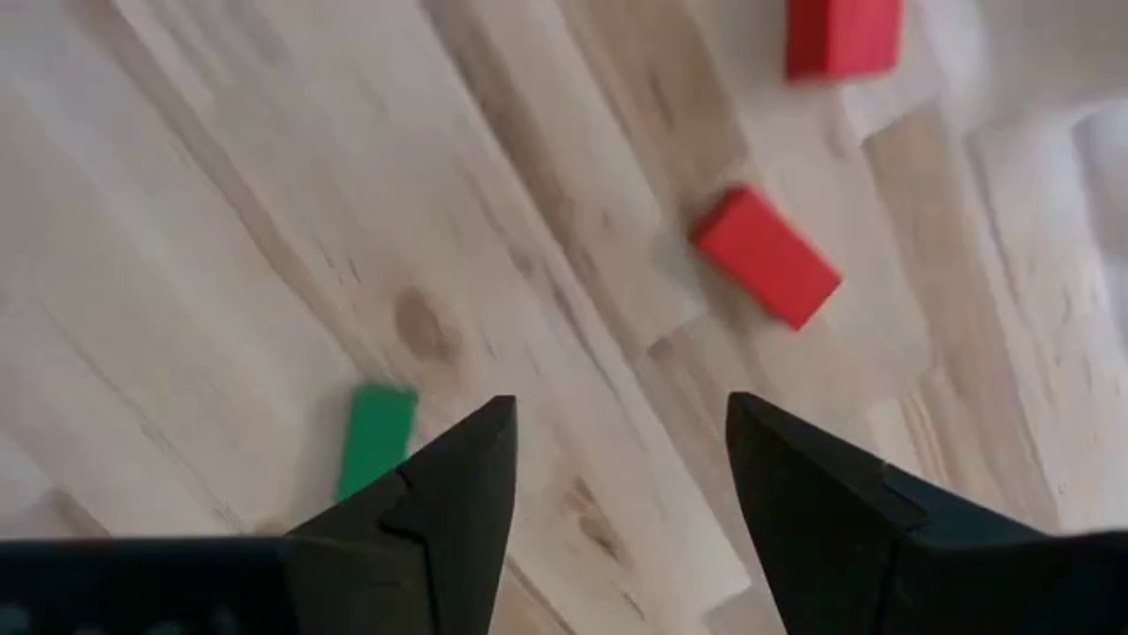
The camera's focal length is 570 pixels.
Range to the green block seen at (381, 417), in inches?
about 9.2 inches
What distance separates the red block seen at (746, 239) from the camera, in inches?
about 9.0 inches
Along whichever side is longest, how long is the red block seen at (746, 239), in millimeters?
about 62 millimeters
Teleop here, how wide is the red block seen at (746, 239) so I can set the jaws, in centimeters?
about 3.0 centimeters
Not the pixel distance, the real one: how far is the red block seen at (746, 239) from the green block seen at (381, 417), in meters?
about 0.165 meters
